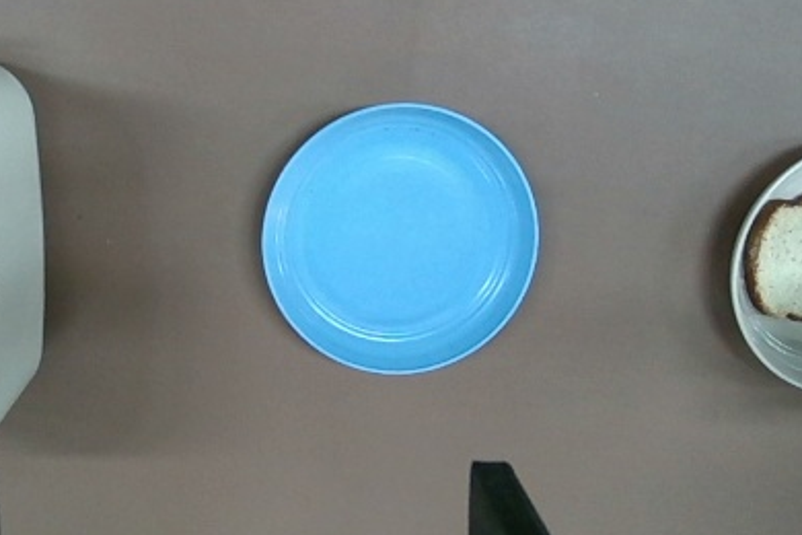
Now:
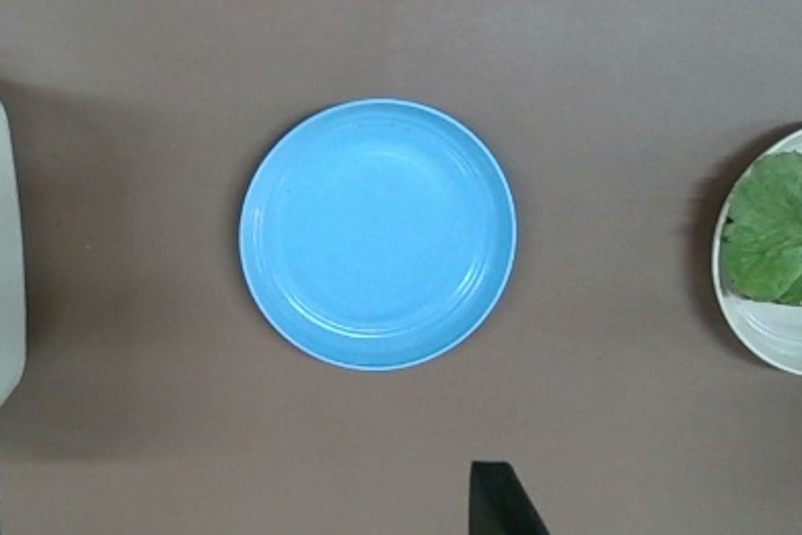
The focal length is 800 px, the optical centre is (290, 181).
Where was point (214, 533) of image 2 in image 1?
[224, 533]
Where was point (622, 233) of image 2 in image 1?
[642, 245]
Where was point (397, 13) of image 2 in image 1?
[427, 17]
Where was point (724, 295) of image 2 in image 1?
[742, 310]
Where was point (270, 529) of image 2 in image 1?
[280, 530]
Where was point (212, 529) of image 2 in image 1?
[222, 528]
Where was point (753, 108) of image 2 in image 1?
[777, 124]
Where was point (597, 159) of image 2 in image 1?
[620, 170]
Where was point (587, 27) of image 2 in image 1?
[615, 38]
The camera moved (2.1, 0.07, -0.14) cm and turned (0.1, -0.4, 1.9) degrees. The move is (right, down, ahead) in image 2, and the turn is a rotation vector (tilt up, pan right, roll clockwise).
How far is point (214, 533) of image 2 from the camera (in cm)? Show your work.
In image 1: (224, 533)
Lens distortion: small
Corrected for the turn = (224, 533) rotated by (-0.1, 0.4, -1.9) degrees = (241, 536)
Disparity in x = 241 - 214 = 27 px
Pixels from centre = 241 - 290 = -49 px
Depth = (focal length * move right - pixels from centre * move ahead) / disparity = (800 * 2.1 - (-49) * (-0.14)) / 27 = (1680 - 6.86) / 27 = 1673.14 / 27 = 62.0 cm
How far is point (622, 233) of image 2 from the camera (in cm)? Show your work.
In image 1: (642, 245)
Lens distortion: small
Corrected for the turn = (642, 245) rotated by (-0.1, 0.4, -1.9) degrees = (651, 235)
Disparity in x = 651 - 622 = 29 px
Pixels from centre = 651 - 290 = 361 px
Depth = (focal length * move right - pixels from centre * move ahead) / disparity = (800 * 2.1 - 361 * (-0.14)) / 29 = (1680 - (-50.54)) / 29 = 1730.54 / 29 = 59.7 cm
